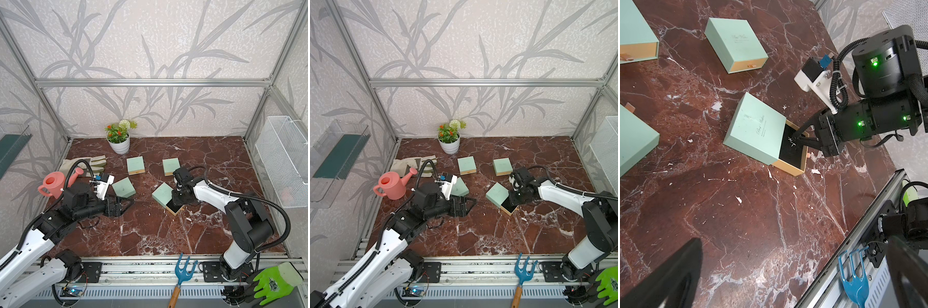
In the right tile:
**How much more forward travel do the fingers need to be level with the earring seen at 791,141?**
28 centimeters.

